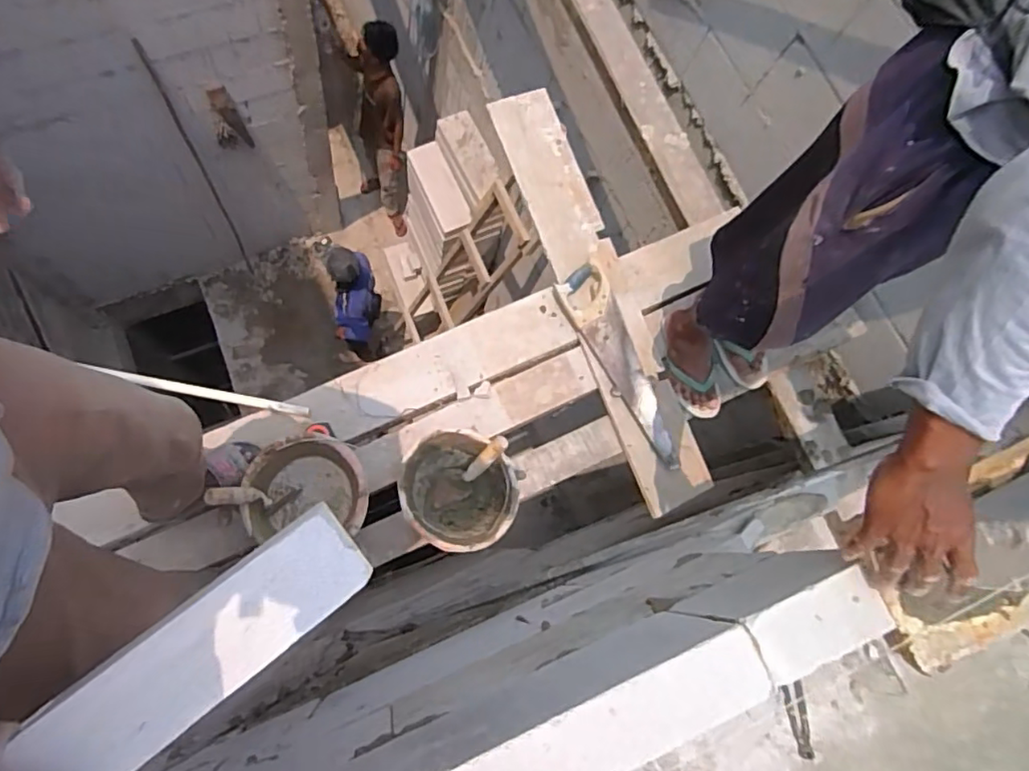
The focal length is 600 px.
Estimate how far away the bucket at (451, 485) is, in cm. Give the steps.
Edges: (458, 430), (458, 554)
True span ≈ 27.4 cm
Apparent span = 554 - 430 = 124 px
Depth = focal length * true span / apparent span = 600 * 27.4 / 124 = 132.6 cm
